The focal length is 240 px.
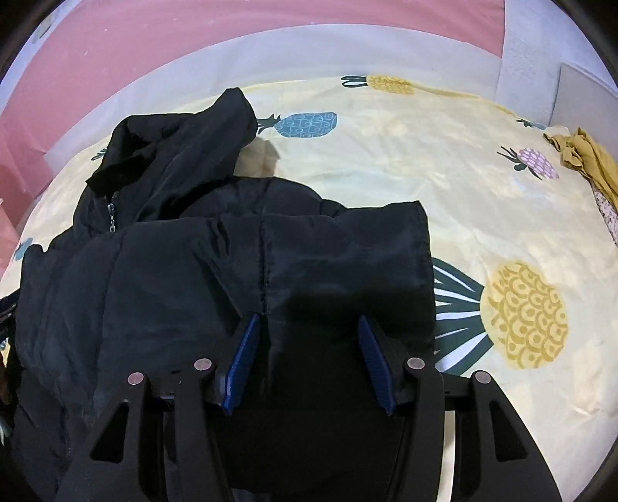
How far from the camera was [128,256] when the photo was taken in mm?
128

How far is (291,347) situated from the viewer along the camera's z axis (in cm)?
10.8

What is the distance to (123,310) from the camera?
120mm

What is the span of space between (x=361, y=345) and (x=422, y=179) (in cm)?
21.5

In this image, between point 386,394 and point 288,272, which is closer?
point 386,394

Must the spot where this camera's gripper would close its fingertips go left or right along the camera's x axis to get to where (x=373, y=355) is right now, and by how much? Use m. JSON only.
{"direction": "right", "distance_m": 0.023}

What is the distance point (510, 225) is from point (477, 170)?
11.4cm

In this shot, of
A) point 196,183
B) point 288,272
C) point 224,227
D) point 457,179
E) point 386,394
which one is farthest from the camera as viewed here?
point 457,179

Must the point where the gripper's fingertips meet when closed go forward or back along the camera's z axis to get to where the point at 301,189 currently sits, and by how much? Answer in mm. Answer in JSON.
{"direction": "forward", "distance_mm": 44}

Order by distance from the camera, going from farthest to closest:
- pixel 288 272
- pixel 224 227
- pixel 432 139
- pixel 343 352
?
pixel 432 139 → pixel 224 227 → pixel 288 272 → pixel 343 352

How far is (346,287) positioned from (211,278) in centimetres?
7.6

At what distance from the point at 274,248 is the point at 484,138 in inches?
18.09

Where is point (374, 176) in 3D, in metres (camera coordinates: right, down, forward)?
(0.068, -0.088, 0.241)

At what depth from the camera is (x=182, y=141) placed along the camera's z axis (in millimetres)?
180

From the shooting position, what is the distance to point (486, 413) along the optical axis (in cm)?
4.4

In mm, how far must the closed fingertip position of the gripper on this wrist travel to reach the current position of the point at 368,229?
64

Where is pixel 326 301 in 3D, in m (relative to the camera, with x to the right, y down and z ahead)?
(0.007, 0.021, 0.116)

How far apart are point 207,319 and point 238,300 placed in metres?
0.021

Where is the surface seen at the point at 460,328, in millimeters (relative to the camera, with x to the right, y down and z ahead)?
(102, 48, 136)

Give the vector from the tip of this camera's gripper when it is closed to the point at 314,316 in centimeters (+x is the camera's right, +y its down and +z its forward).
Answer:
(0.0, -0.9, -1.5)

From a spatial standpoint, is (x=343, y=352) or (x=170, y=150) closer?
(x=343, y=352)

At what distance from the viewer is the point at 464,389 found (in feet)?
0.194

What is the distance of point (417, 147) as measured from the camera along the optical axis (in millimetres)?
291

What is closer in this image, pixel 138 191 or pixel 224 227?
pixel 224 227

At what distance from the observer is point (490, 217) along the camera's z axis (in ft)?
0.656

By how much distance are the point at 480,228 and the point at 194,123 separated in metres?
0.296

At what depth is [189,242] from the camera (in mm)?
137
